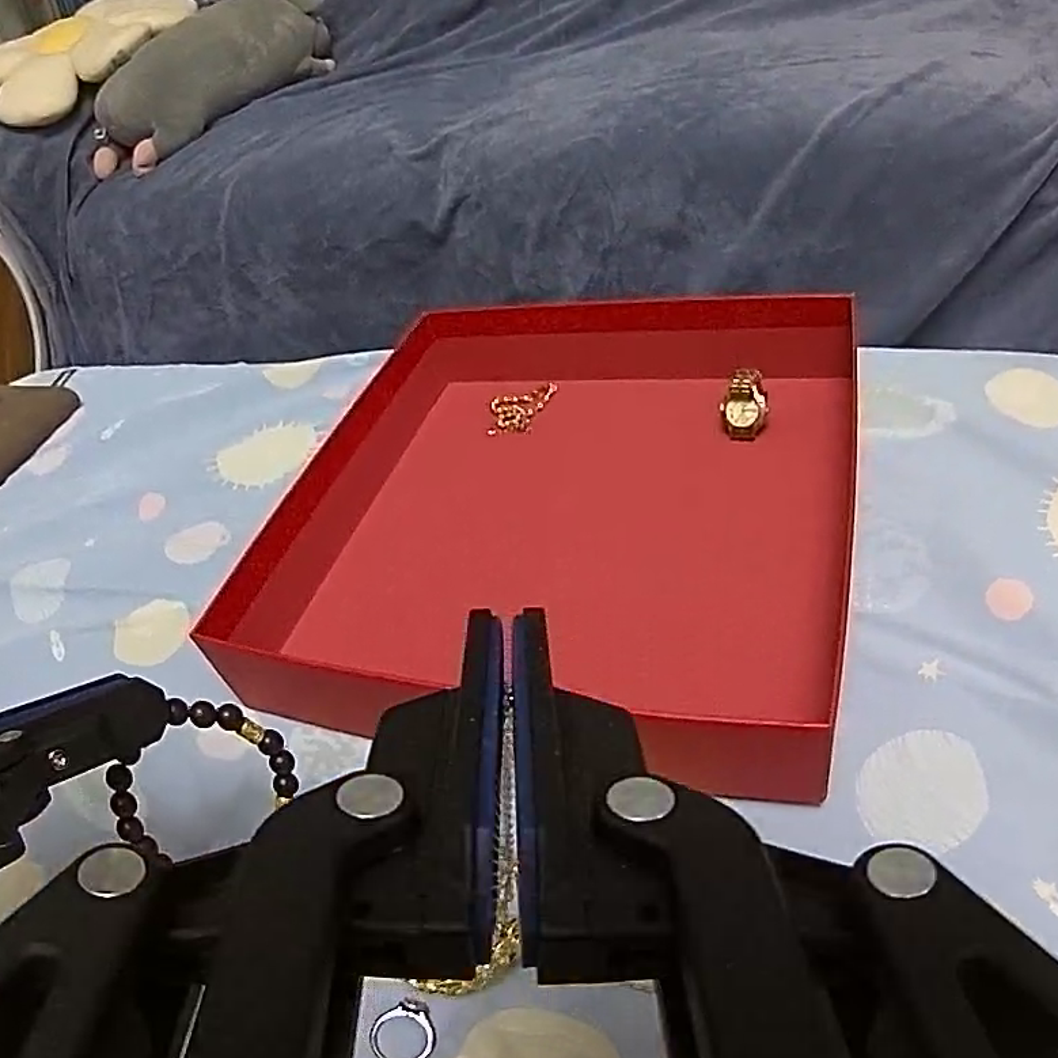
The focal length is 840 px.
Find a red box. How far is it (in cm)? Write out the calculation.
Location: (690, 560)
Edges: (288, 493), (849, 552)
Size in pixels = sqrt((849 - 288)**2 + (552 - 493)**2) = 564 px
Actual size ~ 24.8 cm
Distance from the camera = focal length * actual size / size in pixels = 840 * 24.8 / 564 = 36.9 cm
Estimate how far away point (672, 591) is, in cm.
33.2
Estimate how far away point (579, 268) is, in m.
0.899
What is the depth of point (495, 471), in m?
0.423
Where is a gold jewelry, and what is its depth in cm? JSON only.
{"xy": [743, 406], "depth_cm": 39.0}
